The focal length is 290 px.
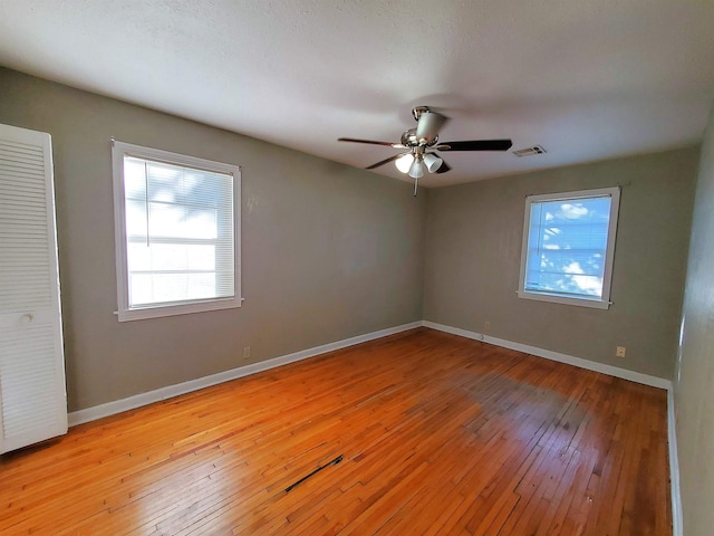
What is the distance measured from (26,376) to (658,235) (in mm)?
5671

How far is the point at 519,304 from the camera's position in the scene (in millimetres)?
4207

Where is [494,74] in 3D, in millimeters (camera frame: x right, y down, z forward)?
(863, -1213, 1823)

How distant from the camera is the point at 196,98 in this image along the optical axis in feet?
7.43

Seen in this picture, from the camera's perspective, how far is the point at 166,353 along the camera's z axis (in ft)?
8.75

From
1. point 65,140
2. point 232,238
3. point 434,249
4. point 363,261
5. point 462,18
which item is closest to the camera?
point 462,18

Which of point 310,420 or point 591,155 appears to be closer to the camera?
point 310,420

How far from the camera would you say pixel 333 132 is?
284 centimetres

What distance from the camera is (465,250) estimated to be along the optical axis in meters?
4.77

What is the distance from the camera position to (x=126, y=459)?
6.27 ft

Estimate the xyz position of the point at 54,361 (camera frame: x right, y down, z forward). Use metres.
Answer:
(-2.08, 0.64, 2.00)

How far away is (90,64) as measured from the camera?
1852mm

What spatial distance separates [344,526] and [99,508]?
51.5 inches

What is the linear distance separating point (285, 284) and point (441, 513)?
2.58 meters

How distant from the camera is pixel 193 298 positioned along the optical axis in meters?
2.82

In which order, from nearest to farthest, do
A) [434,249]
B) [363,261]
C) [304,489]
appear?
[304,489], [363,261], [434,249]

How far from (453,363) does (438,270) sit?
74.3 inches

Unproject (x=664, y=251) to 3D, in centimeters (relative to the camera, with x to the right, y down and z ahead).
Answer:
(330, -17, 312)

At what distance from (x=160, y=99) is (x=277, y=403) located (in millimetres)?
2712

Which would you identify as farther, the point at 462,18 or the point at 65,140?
the point at 65,140

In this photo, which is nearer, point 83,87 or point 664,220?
point 83,87

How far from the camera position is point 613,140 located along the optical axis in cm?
280

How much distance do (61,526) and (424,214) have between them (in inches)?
202
